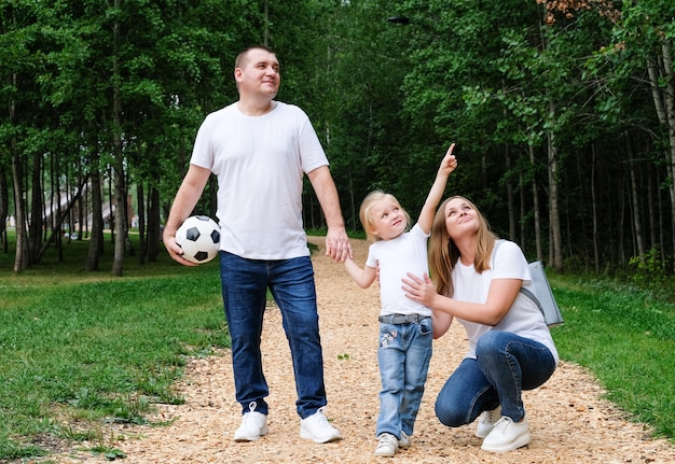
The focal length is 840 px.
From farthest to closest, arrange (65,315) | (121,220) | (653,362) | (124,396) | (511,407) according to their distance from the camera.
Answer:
1. (121,220)
2. (65,315)
3. (653,362)
4. (124,396)
5. (511,407)

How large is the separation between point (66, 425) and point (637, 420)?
12.0ft

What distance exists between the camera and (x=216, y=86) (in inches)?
900

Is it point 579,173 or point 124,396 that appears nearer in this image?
point 124,396

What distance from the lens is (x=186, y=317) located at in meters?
11.4

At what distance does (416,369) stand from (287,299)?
0.86 metres

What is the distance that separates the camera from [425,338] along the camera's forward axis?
4.63 meters

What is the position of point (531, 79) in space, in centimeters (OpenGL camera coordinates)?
(421, 333, -1830)

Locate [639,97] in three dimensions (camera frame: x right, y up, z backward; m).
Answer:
(7.47, 3.33, -20.78)

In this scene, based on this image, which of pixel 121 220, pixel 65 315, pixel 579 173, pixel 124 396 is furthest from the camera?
pixel 579 173

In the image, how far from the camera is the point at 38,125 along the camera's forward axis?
23109mm

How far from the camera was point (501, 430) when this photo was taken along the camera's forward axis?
468cm

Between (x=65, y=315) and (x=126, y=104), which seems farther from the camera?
(x=126, y=104)

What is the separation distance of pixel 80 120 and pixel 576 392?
59.6ft

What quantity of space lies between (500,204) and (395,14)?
282 inches

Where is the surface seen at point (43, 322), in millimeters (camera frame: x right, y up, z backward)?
(-3756, -1158, -10758)

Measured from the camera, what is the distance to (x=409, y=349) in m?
4.62

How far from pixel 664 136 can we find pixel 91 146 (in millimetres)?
13670

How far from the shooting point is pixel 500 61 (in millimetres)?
15844

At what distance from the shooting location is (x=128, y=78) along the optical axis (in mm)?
21062

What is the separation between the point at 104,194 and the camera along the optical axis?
44.5 m

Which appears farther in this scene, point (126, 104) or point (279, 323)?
point (126, 104)

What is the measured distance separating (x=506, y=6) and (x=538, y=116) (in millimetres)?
3819
